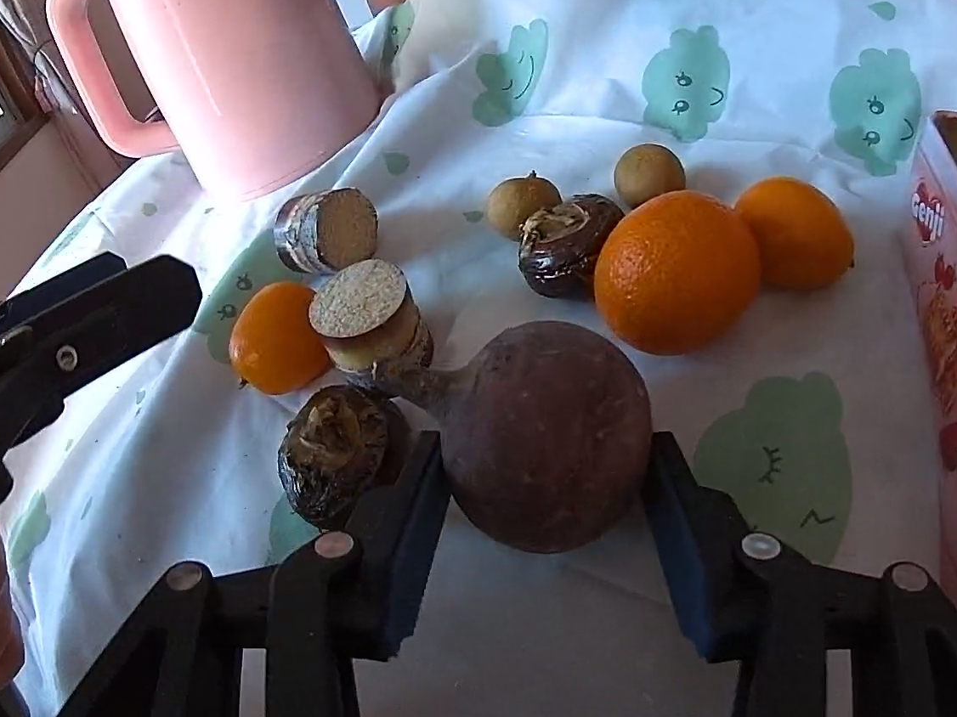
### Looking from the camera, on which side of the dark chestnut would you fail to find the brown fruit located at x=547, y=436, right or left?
left

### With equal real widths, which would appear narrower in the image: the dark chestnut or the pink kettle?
the pink kettle

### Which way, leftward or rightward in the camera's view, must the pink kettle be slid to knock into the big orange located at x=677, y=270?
rightward

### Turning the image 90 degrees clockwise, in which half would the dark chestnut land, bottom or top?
top

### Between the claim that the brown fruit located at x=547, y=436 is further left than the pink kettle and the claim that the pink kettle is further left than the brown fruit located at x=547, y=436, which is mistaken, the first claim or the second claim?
the first claim

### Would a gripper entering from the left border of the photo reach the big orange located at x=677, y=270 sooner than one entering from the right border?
no

